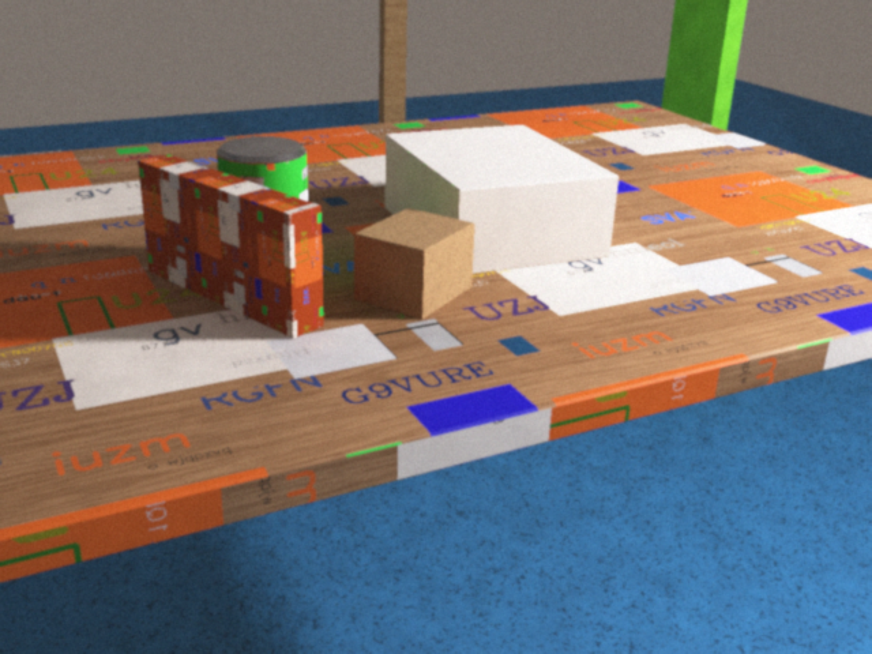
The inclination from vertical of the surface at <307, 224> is 0 degrees.
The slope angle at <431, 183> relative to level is 90 degrees.
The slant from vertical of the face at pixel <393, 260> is 0 degrees.
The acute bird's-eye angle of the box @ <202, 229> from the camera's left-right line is 41 degrees.
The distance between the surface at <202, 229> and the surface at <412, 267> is 169 millimeters.
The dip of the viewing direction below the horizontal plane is 25 degrees.
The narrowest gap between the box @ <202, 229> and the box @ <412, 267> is 53 millimeters.
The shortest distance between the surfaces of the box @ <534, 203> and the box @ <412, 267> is 15 millimeters.
